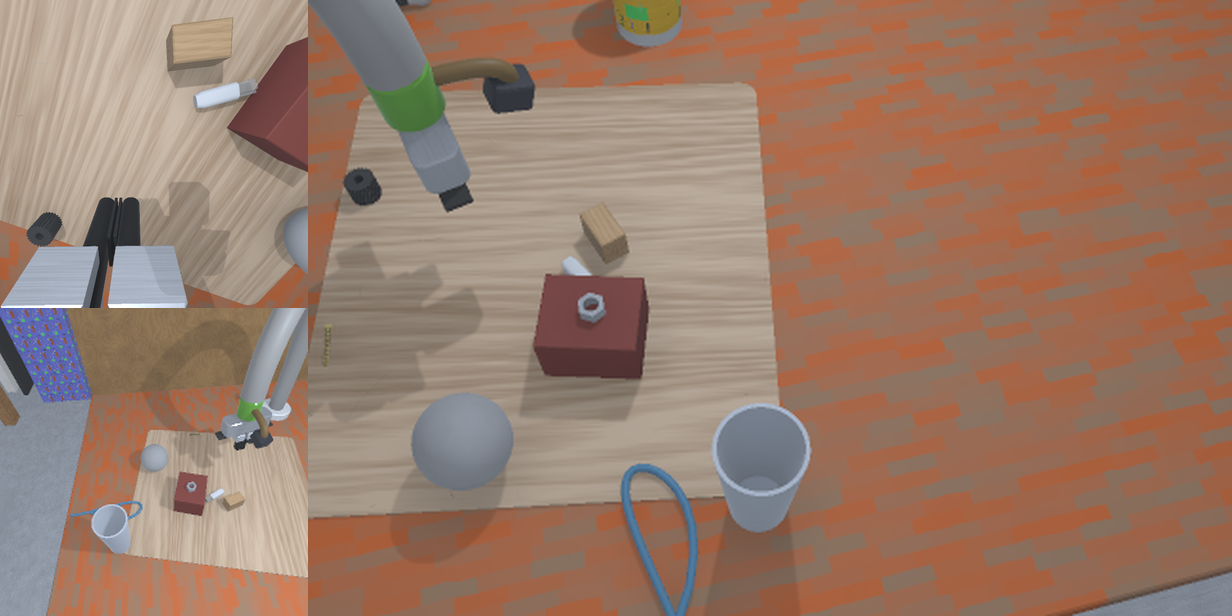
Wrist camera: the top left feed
### If I'm looking through this camera, how far away is the plug at (224,93)?
145 millimeters

### Which has the larger depth value, the spot at (233,5) or the block at (199,44)?
The spot at (233,5)

### From where this photo was taken, how far away is the gear at (44,227)?
158 millimeters

### What distance is the spot at (123,88) from the camera at?
147 millimeters

### please estimate depth for the box at (301,106)
111 millimeters

